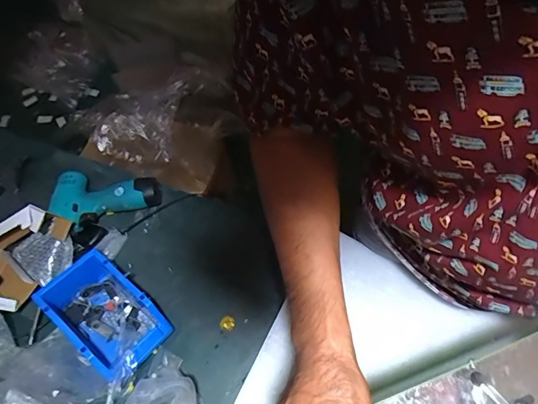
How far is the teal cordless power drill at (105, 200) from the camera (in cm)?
74.7
